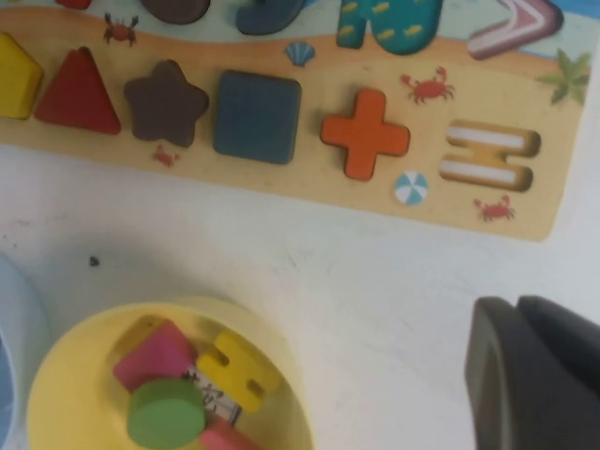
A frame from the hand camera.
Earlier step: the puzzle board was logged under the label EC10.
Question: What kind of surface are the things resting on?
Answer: A flat white surface.

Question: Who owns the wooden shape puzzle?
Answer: Can't tell from the photo.

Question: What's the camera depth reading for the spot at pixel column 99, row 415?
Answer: That's 26.6 cm.

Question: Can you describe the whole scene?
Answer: A beach-themed puzzle board with colourful shape pieces lies along the top of a white surface. Below it is a round yellow container holding several loose pieces, with part of a light blue container at the left edge. Dark gripper fingers show at the lower right.

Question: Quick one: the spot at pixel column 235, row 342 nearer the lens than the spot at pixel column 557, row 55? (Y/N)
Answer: N

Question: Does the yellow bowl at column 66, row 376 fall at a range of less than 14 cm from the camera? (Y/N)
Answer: N

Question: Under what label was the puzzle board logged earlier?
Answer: EC10

